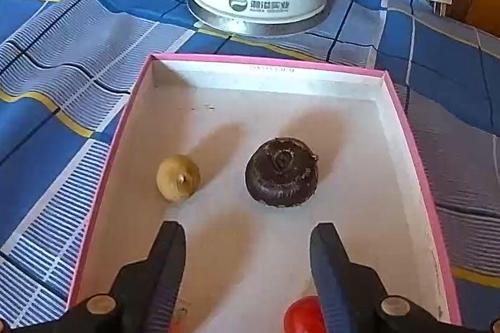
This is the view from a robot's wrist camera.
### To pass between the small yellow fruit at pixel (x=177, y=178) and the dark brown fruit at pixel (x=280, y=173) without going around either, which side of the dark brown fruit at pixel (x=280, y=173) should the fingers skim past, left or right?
left

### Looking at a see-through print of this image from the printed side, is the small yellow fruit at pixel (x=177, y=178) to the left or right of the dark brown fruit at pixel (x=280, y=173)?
left

